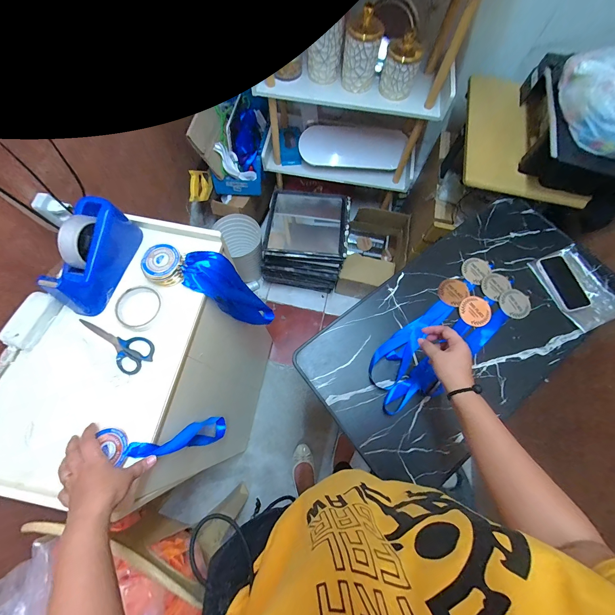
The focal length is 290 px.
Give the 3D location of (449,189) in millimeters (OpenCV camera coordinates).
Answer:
(526, -438, 1060)

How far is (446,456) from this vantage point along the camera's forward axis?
59.2cm

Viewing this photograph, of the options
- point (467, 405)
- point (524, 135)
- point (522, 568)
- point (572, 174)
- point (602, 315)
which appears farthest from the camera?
point (524, 135)

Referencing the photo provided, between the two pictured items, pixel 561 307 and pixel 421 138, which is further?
pixel 421 138

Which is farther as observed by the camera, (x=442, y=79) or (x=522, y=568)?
(x=442, y=79)

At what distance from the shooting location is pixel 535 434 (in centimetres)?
98.6

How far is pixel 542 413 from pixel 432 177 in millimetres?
941

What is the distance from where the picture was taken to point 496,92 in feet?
3.039

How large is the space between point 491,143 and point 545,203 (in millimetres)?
265

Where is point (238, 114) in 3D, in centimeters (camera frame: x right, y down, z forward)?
(-31.0, -86.8, 128.4)

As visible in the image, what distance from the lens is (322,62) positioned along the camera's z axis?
0.924 m

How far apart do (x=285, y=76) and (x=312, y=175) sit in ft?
1.212

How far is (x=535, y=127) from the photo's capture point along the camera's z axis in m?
0.941

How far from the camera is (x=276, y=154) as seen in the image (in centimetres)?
122.8

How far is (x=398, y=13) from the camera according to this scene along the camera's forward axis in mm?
1018

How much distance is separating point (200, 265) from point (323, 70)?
0.830 meters

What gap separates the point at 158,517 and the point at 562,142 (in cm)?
151.0

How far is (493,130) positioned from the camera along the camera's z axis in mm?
920

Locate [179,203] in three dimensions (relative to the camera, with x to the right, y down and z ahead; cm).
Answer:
(-59.1, -48.3, 131.9)

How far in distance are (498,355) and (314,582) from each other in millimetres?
668

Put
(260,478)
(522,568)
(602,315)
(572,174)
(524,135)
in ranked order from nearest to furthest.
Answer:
(522,568), (602,315), (572,174), (524,135), (260,478)

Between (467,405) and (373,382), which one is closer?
(467,405)

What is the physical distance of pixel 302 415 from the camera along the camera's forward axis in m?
1.263
